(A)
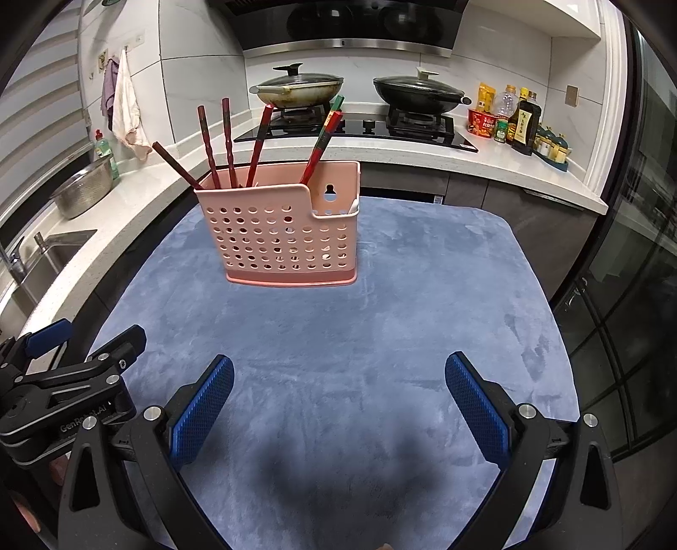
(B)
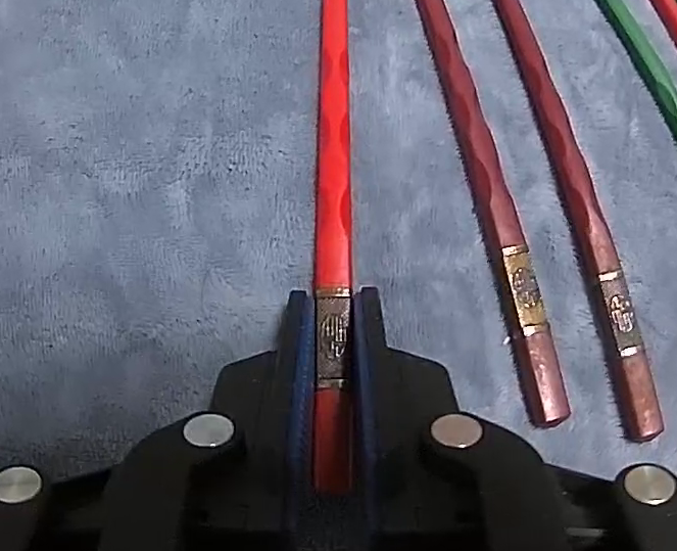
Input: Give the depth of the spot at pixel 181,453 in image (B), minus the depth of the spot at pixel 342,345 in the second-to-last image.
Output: -205 mm
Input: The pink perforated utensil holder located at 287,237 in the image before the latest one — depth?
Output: 286 mm
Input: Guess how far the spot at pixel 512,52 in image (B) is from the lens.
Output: 156 mm
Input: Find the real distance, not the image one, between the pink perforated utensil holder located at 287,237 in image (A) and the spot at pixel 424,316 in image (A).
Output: 185 mm
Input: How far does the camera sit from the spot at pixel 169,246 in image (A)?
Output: 414 mm
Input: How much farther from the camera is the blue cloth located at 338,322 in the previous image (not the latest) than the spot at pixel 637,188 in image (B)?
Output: 155 mm
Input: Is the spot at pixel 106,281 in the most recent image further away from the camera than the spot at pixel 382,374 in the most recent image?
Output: yes
